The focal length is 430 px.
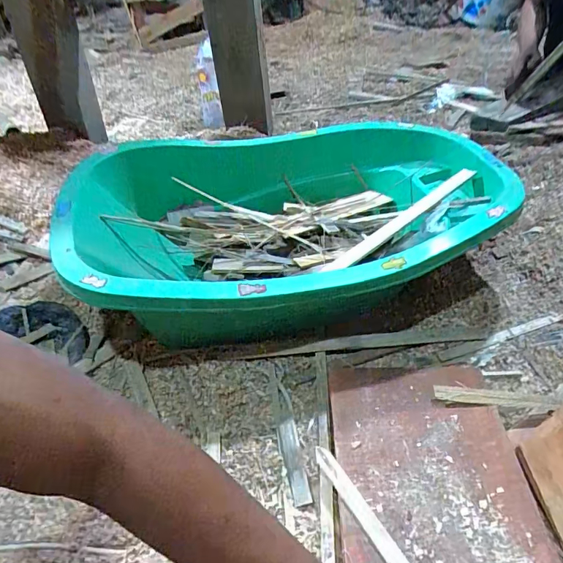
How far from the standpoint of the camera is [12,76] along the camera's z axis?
6.366 ft

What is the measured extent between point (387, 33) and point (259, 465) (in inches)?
90.73

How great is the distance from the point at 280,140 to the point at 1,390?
0.727 meters

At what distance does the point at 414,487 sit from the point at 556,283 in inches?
18.82

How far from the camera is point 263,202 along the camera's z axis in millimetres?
848

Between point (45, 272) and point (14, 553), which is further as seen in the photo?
point (45, 272)

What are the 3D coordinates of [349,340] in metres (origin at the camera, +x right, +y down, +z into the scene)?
(0.100, 0.087, 0.642)

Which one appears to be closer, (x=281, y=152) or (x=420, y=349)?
(x=420, y=349)

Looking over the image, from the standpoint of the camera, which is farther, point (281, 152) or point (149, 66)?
point (149, 66)

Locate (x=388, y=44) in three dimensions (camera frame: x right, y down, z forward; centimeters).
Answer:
(54.7, -121.1, 220.8)

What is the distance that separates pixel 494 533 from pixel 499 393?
174 mm

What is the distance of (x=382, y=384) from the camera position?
55.9cm

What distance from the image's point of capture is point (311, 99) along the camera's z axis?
151.6 cm

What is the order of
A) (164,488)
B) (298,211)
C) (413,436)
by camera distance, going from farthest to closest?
(298,211), (413,436), (164,488)

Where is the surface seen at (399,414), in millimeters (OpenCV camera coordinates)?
(144, 162, 528)

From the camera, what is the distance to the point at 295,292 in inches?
20.83

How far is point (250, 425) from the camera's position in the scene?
555 millimetres

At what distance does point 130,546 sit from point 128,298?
0.263 meters

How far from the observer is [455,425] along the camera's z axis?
515 mm

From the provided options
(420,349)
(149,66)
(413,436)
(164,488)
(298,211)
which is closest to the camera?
(164,488)

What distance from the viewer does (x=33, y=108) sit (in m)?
1.513

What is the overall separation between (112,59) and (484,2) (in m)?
1.864

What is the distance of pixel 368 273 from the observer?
0.545 meters
